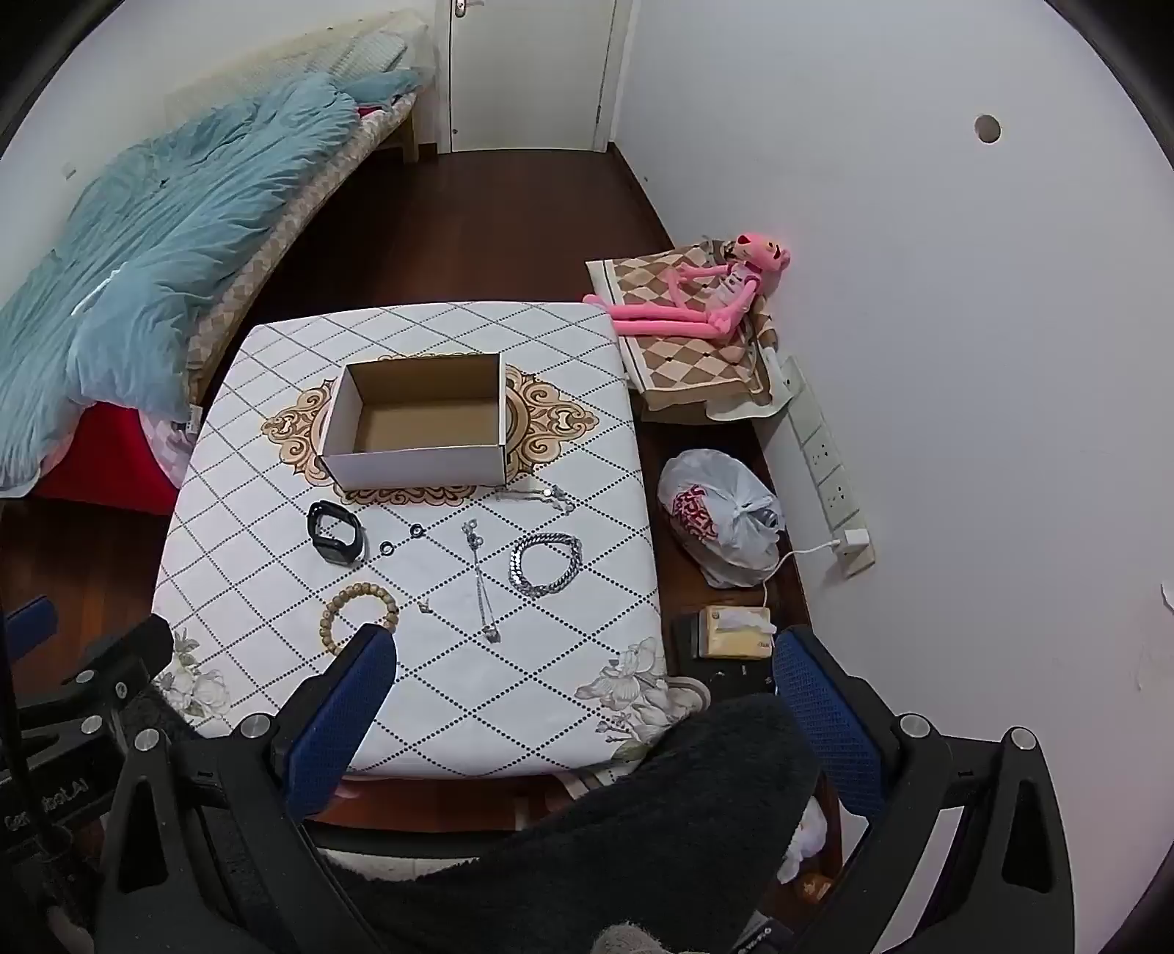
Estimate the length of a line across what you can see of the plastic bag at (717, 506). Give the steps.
Physical span ≈ 31.9 cm
Edge pixels: (679, 453), (770, 578)
Span in pixels = √((770 − 679)² + (578 − 453)²) = 155 px
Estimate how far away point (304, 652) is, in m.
0.349
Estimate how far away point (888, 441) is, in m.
0.580
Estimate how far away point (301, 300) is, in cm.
119.0
